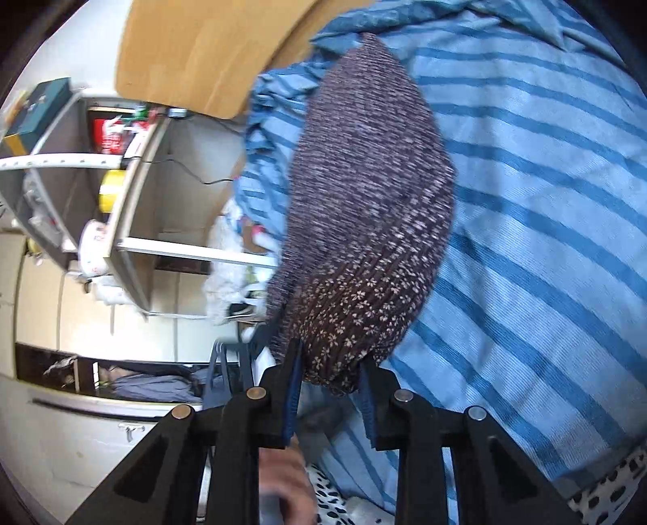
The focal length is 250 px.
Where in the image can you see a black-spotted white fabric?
[607, 485]

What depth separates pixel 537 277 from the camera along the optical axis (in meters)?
0.109

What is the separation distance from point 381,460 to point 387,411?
163mm

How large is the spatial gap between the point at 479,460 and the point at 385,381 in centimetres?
4.7

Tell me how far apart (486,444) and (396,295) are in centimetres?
7.8

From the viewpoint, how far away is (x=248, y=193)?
0.388 metres

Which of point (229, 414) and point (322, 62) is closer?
point (229, 414)

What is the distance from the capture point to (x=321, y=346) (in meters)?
0.107

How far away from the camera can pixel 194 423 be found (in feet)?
0.197

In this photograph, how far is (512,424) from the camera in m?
0.101

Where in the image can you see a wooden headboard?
[202,52]

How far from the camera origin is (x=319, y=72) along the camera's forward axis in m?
0.259

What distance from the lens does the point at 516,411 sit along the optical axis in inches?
4.02

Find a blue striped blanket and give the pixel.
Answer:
[546,202]

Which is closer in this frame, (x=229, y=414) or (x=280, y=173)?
(x=229, y=414)

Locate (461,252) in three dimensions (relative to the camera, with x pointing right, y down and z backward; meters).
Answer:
(0.098, -0.016, -0.158)

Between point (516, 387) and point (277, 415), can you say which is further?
point (516, 387)

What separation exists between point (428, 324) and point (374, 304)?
0.090m

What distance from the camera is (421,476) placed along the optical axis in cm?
4.0

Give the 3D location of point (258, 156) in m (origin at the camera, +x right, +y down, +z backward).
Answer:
(-0.107, -0.195, -0.366)
